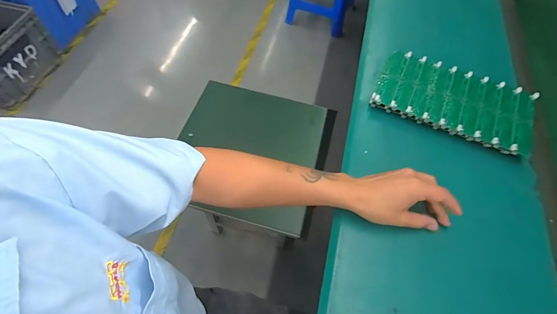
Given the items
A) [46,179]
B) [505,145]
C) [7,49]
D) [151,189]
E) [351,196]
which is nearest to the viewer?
[46,179]

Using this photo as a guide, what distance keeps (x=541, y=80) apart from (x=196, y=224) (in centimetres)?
109.5

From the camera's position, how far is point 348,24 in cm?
169.4

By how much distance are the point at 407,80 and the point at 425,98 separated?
47 mm

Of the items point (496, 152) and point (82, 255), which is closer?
point (82, 255)

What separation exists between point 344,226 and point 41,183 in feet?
1.166

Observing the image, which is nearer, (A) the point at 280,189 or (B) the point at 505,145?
(A) the point at 280,189

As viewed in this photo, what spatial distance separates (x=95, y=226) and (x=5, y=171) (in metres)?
0.079

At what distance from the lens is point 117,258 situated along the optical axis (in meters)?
0.280

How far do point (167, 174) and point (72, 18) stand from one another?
5.756 feet

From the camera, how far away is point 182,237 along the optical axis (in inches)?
45.76

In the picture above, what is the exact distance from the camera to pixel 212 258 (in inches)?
45.65

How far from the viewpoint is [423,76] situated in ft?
1.824

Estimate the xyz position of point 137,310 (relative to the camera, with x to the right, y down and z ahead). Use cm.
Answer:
(-13.2, 14.3, 28.8)

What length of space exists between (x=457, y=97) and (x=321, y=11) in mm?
1418

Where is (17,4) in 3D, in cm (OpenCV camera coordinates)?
(-116.1, -67.5, 137.0)

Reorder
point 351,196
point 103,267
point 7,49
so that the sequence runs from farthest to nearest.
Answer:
point 7,49, point 351,196, point 103,267

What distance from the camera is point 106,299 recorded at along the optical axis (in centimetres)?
25.3

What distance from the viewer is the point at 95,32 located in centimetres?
171.2

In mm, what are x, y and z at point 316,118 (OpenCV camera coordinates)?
(108, -108, 870)

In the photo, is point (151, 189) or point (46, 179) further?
point (151, 189)

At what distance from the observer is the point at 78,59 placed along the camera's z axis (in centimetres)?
163.6

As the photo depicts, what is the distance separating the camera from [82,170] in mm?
252
